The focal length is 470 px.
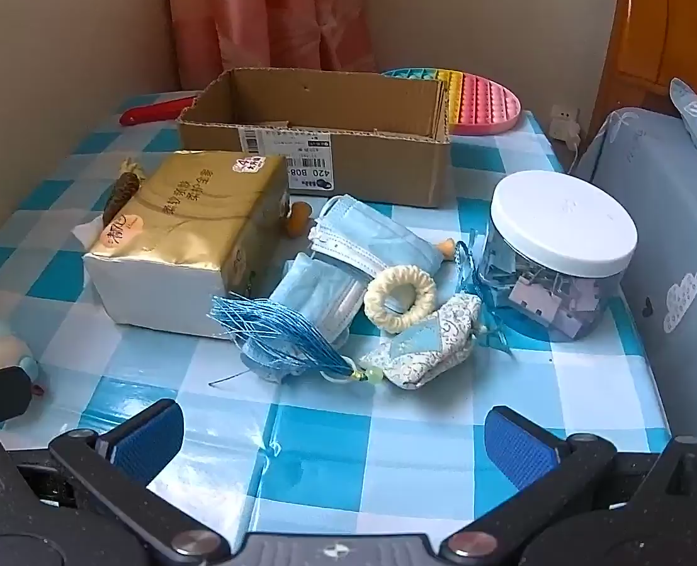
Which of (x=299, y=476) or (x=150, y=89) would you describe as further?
(x=150, y=89)

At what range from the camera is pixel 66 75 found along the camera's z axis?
0.452 m

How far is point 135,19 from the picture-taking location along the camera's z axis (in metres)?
0.571

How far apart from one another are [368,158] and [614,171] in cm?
86.1

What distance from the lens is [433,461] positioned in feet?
0.746

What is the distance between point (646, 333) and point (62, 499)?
915mm

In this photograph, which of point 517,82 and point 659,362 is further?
point 517,82

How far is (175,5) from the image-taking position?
2.087 feet

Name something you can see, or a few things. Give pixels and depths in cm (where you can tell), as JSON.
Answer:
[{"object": "cream knitted ring", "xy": [403, 298]}, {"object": "blue tassel", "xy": [271, 327], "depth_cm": 24.3}, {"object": "open cardboard box", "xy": [352, 144], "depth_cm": 35.7}, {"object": "patterned fabric sachet", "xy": [428, 345], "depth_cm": 24.7}, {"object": "rainbow pop-it mat", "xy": [478, 103], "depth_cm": 55.1}, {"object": "clear jar", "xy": [560, 257]}]

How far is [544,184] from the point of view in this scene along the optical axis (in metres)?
0.295

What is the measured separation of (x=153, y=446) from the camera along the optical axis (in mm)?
103

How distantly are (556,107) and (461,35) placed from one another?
1.142 ft

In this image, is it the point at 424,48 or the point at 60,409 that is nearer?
the point at 60,409

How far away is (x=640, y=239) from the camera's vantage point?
813 millimetres

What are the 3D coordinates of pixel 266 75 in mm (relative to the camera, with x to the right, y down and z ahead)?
(-86, -220, 458)

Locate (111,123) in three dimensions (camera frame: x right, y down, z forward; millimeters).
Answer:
(-315, -217, 545)

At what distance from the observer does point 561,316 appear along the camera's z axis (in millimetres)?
280

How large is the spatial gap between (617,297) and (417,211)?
7.04 inches
